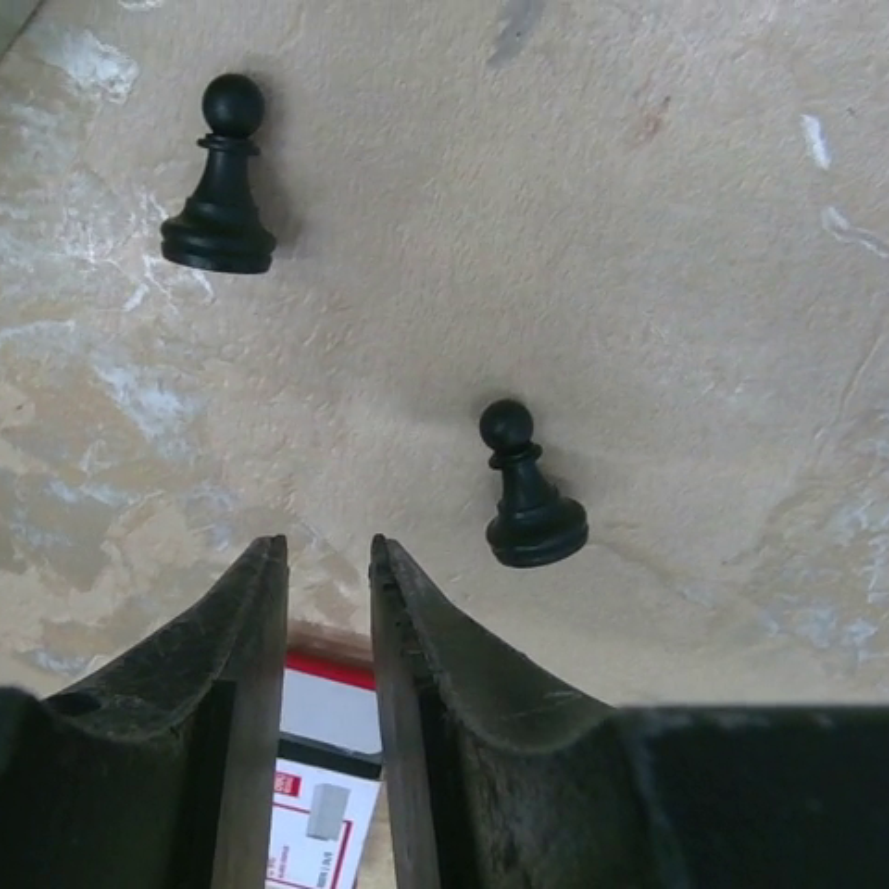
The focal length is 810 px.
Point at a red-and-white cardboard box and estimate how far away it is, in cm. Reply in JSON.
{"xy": [330, 732], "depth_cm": 21.4}
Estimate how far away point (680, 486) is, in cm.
17.0
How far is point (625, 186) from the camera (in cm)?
14.1
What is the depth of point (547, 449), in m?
0.171
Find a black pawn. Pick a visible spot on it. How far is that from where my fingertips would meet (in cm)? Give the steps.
Where the fingertips would meet: pixel (321, 598), depth ≈ 14.8 cm
Black pawn: pixel (215, 236), depth ≈ 14.2 cm
Ahead = object depth - fingertip depth = 14.2 - 14.8 = -0.6 cm
Right of the fingertips ≈ -1.8 cm
Down from the fingertips ≈ -6.5 cm
Straight-line distance = √(ahead² + right² + down²) = √((-0.6)² + (-1.8)² + (-6.5)²) = 6.8 cm
